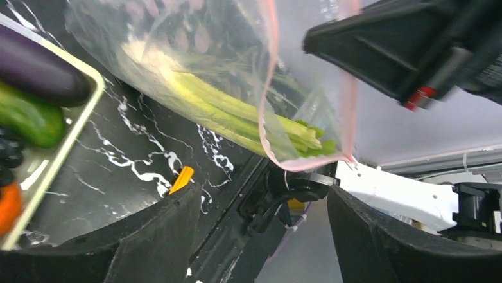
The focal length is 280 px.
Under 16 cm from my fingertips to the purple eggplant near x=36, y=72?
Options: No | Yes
No
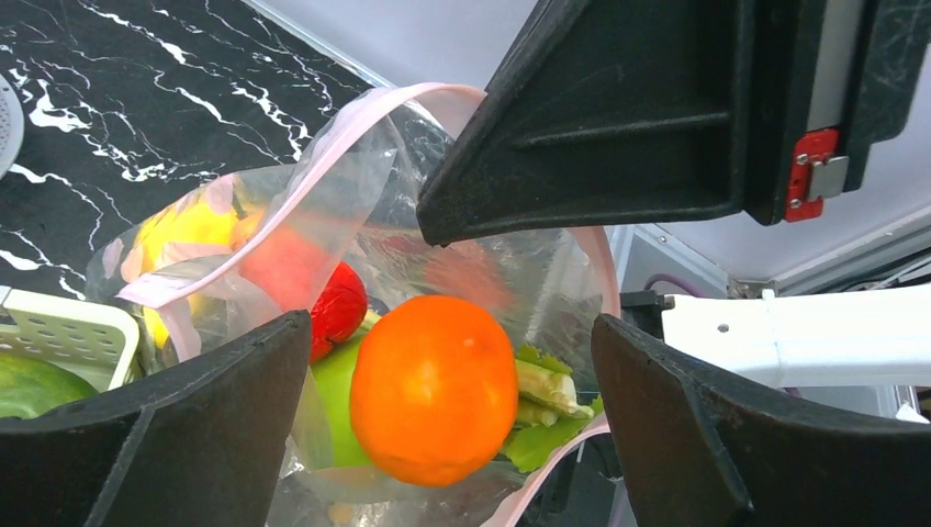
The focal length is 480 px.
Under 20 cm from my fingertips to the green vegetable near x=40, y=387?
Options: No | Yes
No
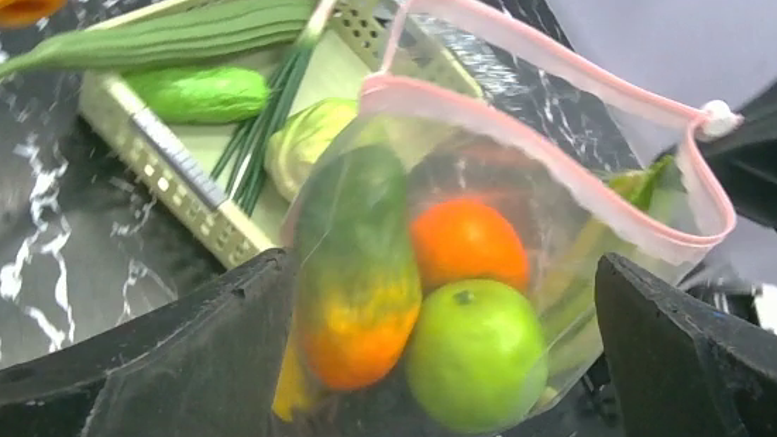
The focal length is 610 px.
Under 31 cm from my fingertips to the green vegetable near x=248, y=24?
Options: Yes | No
No
